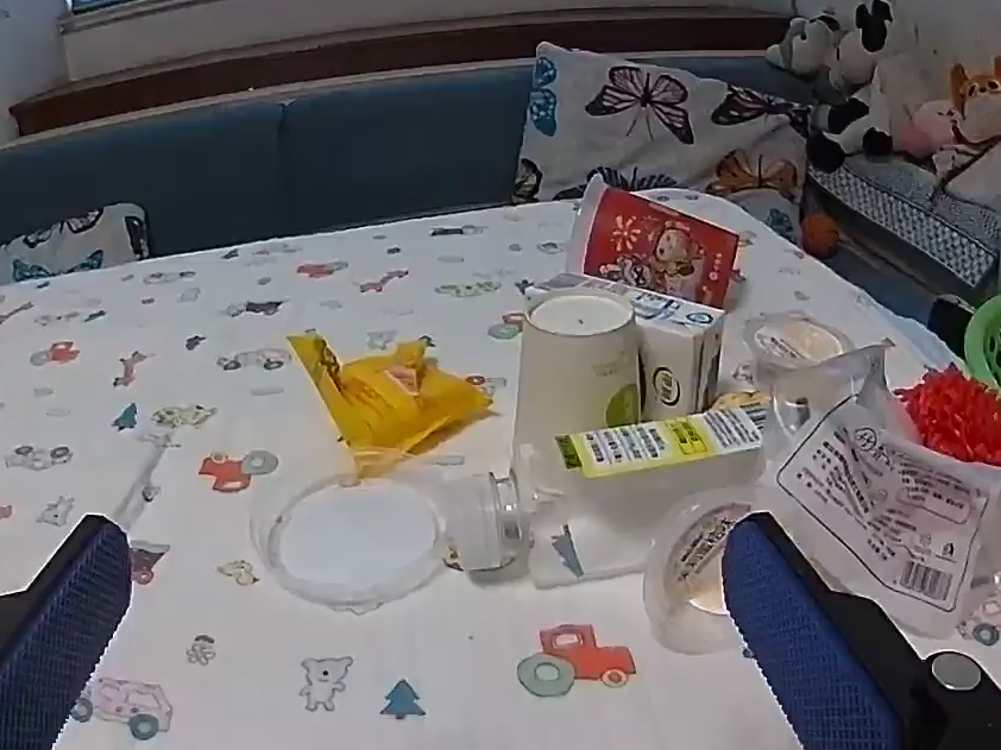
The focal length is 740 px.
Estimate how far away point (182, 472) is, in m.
0.40
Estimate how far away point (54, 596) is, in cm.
8.2
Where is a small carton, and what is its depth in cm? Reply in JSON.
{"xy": [675, 329], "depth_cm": 35.0}
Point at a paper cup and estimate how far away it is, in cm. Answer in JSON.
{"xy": [577, 340], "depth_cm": 31.8}
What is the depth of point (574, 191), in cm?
132.8
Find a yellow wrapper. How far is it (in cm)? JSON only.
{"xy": [398, 399], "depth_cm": 39.1}
